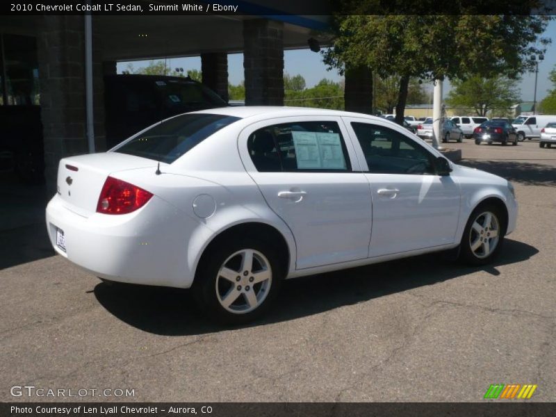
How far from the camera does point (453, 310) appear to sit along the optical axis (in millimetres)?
5016

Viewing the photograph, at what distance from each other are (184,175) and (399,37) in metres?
9.99

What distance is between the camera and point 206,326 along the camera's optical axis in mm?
4598

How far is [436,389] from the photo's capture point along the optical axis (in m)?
3.66

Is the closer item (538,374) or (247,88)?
(538,374)

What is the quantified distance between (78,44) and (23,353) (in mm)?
6461

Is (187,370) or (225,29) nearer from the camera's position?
(187,370)

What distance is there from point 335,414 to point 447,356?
1133mm

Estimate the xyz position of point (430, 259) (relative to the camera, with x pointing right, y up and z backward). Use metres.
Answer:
(1.68, -0.56, -6.66)

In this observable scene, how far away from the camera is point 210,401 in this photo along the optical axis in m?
3.49

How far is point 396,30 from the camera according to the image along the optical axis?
12922 mm

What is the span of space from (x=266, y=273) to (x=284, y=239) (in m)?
0.30

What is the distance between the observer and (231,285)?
454cm

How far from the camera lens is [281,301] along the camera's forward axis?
17.1 feet

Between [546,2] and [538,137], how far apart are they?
3053 centimetres

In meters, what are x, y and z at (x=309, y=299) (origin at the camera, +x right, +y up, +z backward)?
(0.28, -0.80, -5.29)

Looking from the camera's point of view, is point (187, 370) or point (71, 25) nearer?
point (187, 370)

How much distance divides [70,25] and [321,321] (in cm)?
674

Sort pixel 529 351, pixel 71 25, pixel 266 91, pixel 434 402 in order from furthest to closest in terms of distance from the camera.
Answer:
pixel 266 91 > pixel 71 25 > pixel 529 351 > pixel 434 402

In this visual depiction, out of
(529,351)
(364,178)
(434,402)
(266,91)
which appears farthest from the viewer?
(266,91)

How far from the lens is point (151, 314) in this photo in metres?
4.86

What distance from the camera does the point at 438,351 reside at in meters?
4.21

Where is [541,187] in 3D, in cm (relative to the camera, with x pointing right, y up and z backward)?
(581, 47, -1332)
